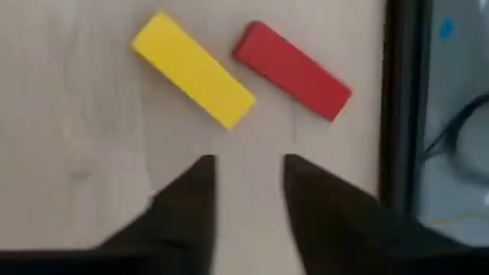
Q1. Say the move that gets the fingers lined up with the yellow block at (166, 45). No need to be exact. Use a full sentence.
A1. Along its own axes, the gripper should go toward the yellow block at (166, 45) by 4 cm left and 1 cm up.

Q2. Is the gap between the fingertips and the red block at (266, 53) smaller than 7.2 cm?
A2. no

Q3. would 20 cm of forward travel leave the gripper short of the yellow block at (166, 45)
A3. no

